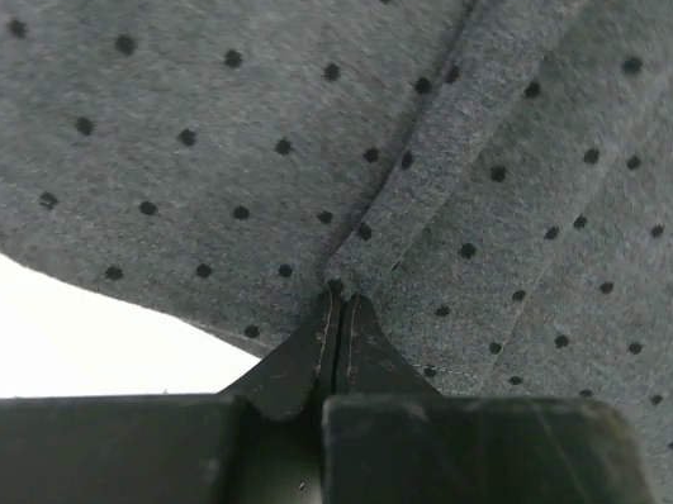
Question: Please identify which of point 228,86 and point 648,357 is nearest the camera.
Answer: point 228,86

Question: depth of point 266,185
Use cm. Just the number.
Answer: 12.9

Question: Estimate the camera's range to point 597,272. Use cm. Just the number.
Answer: 13.8

Question: Farther one, point 203,386 or point 44,170?
Answer: point 203,386

Question: How far away does point 629,276 sit from the point where this was shot, in cm? Just the number.
Answer: 13.8

Question: Straight-line distance, point 228,86 to point 266,185, in cm? Just the number.
Answer: 2.5

